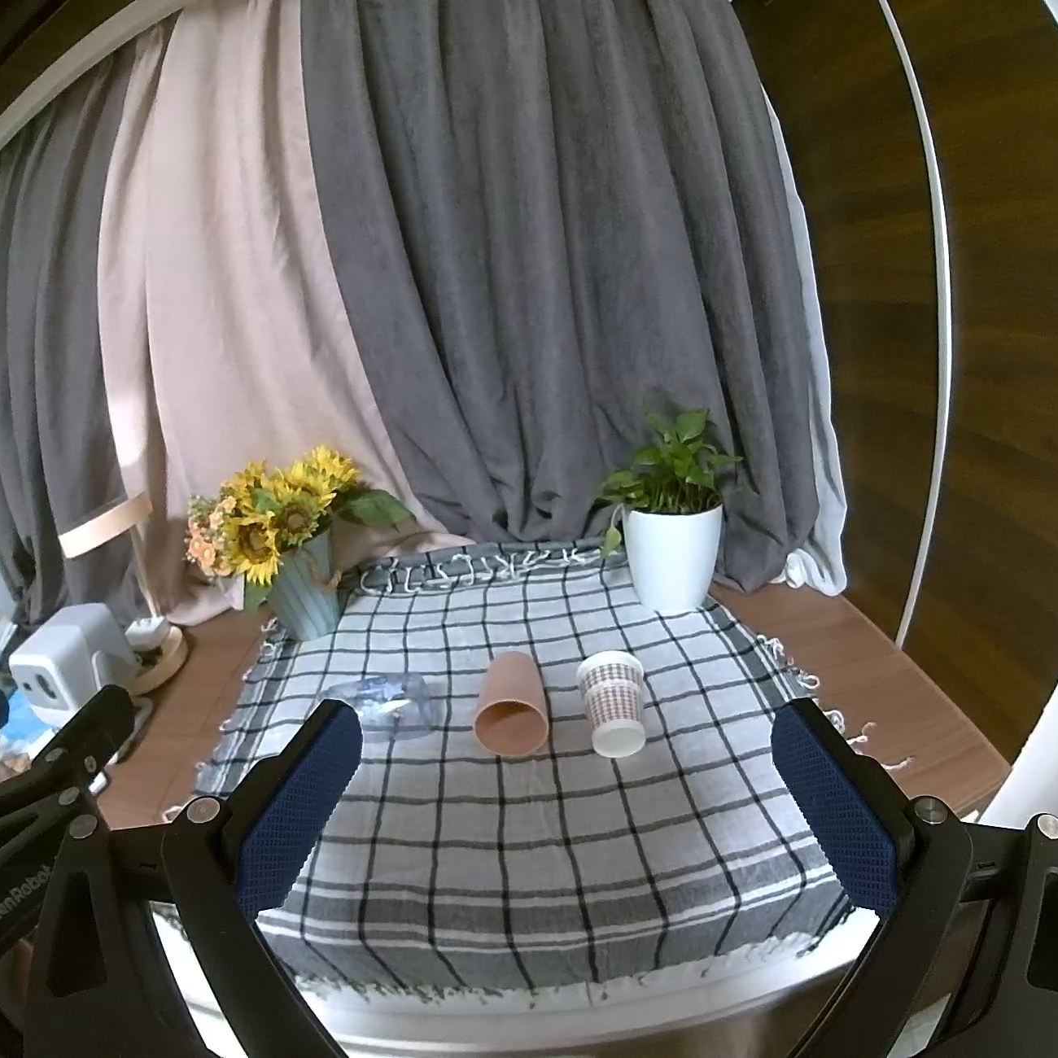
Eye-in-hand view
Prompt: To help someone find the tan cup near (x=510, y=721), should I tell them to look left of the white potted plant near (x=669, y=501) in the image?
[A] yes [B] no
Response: A

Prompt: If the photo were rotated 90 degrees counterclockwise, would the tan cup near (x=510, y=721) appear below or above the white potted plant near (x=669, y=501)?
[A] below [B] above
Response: A

